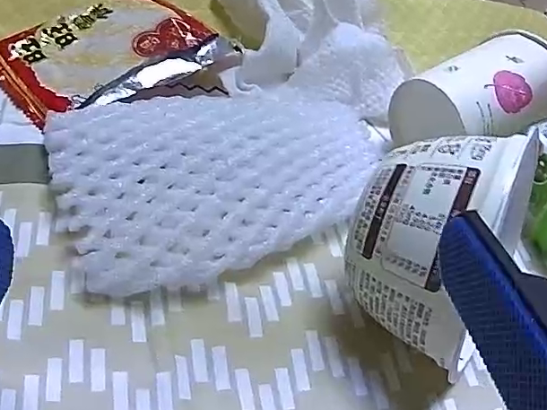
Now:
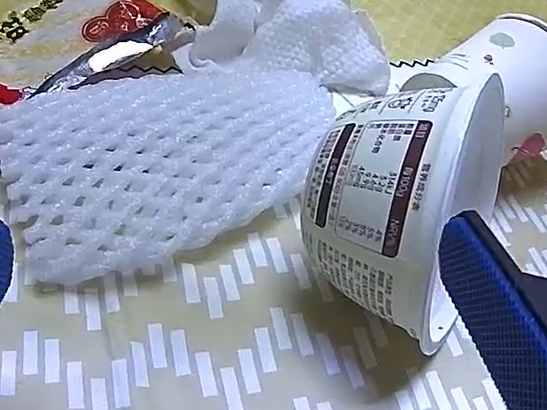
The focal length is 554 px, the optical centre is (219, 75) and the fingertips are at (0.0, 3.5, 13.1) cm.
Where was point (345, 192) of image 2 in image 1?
[394, 228]
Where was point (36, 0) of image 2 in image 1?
[85, 8]
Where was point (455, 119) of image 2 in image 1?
[502, 170]
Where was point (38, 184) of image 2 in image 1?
[90, 195]
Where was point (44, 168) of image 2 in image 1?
[97, 180]
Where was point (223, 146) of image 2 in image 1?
[271, 173]
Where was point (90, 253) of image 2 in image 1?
[141, 268]
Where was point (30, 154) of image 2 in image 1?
[84, 165]
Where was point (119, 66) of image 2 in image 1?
[168, 84]
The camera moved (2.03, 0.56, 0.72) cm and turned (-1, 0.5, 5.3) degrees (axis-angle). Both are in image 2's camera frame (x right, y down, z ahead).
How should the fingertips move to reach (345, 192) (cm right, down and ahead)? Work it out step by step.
Same point in image 1: (394, 228)
Lens distortion: too large to triangulate
Estimated depth ≈ 15.5 cm
Right of the camera ≈ 3.7 cm
Down from the camera ≈ 3.4 cm
From the fingertips = (right, down, depth) - fingertips = (3.7, 3.4, 15.5) - (0.0, 3.5, 13.1) = (3.7, -0.1, 2.4) cm
Is that point where the fingertips would close? no
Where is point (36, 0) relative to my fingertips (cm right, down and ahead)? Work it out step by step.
Same point in image 1: (85, 8)
Lens distortion: too large to triangulate
Estimated depth ≈ 28.6 cm
Right of the camera ≈ -9.9 cm
Down from the camera ≈ -4.0 cm
From the fingertips = (right, down, depth) - fingertips = (-9.9, -4.0, 28.6) - (0.0, 3.5, 13.1) = (-9.9, -7.5, 15.5) cm
Is that point where the fingertips would close? no
